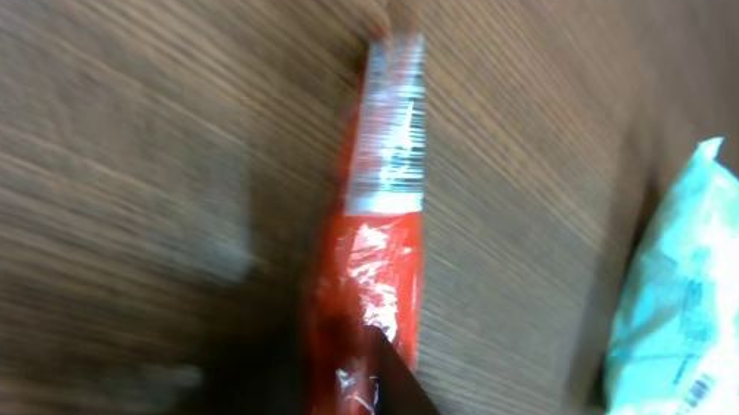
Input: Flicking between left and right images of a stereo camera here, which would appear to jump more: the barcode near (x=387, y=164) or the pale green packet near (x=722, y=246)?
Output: The barcode.
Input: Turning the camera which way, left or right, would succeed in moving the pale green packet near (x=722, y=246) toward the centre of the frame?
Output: Right.
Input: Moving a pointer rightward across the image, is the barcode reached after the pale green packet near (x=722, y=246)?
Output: No.
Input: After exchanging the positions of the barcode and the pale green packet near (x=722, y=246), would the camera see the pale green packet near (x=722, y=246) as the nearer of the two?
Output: Yes.
